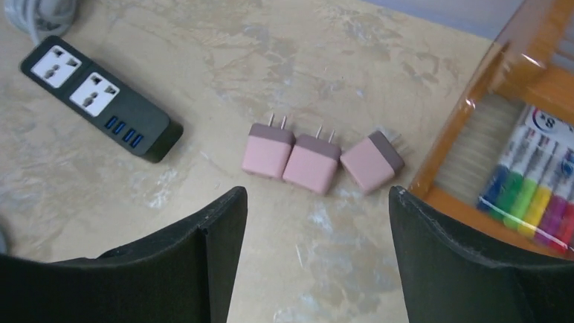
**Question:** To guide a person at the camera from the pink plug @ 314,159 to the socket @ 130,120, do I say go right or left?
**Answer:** Left.

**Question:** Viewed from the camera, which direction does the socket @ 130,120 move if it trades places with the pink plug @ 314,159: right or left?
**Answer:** Right.

